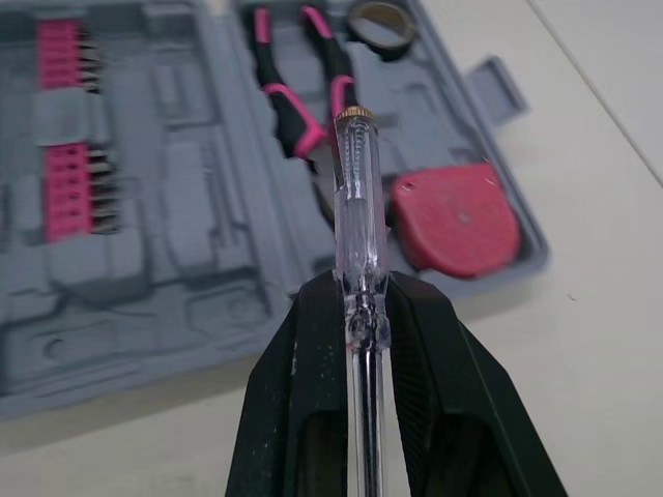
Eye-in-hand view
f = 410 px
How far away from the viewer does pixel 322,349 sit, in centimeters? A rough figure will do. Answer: The camera is 7 cm from pixel 322,349.
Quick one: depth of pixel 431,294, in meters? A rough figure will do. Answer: Roughly 0.08 m.
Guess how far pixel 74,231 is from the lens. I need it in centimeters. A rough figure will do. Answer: Looks like 16 cm.
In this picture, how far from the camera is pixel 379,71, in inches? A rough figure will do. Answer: Maybe 9 in.
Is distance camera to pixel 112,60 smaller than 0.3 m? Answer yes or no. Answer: yes
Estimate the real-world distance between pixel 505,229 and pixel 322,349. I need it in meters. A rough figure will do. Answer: Approximately 0.16 m.
